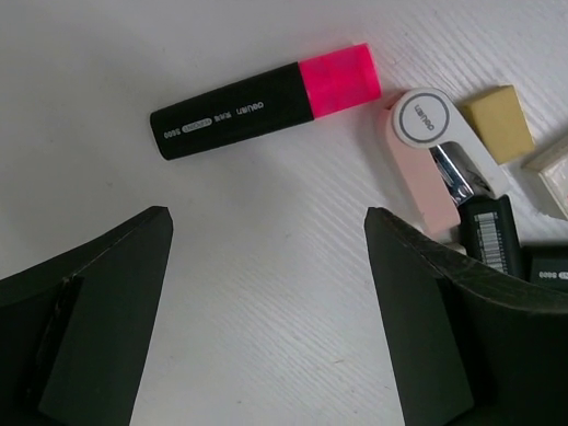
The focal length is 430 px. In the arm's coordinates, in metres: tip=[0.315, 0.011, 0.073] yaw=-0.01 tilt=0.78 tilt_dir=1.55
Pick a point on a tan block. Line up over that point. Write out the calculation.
Tan block: at (493, 113)
Going straight down, the gripper lands at: (270, 188)
Offset right in the image ≈ 0.101 m
Offset up in the image ≈ 0.035 m
Image right, in the arm's axes = (cos(yaw), sin(yaw)) = (cos(-0.01), sin(-0.01)) = (1.000, -0.010)
Image up, in the arm's axes = (-sin(yaw), cos(yaw)) = (0.010, 1.000)
Move = offset right * image right + offset up * image up = 0.101 * (1.000, -0.010) + 0.035 * (0.010, 1.000) = (0.101, 0.034) m
Goal = tip + move = (0.315, 0.011) + (0.101, 0.034) = (0.416, 0.045) m
Length of the move = sqrt(0.101^2 + 0.034^2) = 0.107 m
Already lined up (within 0.02 m)? 0.107 >= 0.02, so no
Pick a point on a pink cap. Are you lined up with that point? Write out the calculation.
Pink cap: at (339, 78)
Going straight down, the gripper lands at: (270, 188)
Offset right in the image ≈ 0.030 m
Offset up in the image ≈ 0.050 m
Image right, in the arm's axes = (cos(yaw), sin(yaw)) = (cos(-0.01), sin(-0.01)) = (1.000, -0.010)
Image up, in the arm's axes = (-sin(yaw), cos(yaw)) = (0.010, 1.000)
Move = offset right * image right + offset up * image up = 0.030 * (1.000, -0.010) + 0.050 * (0.010, 1.000) = (0.030, 0.050) m
Goal = tip + move = (0.315, 0.011) + (0.030, 0.050) = (0.345, 0.061) m
Length of the move = sqrt(0.030^2 + 0.050^2) = 0.058 m
Lined up (within 0.02 m)? 0.058 >= 0.02, so no
